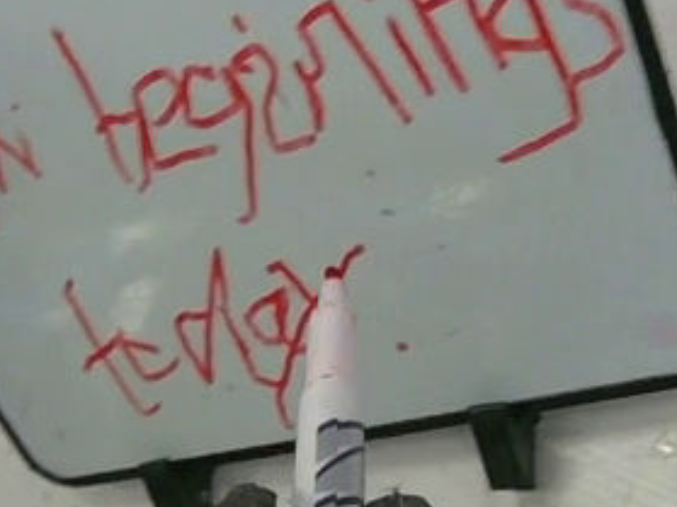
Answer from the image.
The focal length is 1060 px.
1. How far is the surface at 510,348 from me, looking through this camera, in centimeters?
34.2
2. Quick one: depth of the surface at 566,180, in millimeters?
310
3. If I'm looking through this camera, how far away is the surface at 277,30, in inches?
12.5
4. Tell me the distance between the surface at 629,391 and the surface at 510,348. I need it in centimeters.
4.1
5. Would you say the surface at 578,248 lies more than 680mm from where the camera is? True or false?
false
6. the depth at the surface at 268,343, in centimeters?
37.4
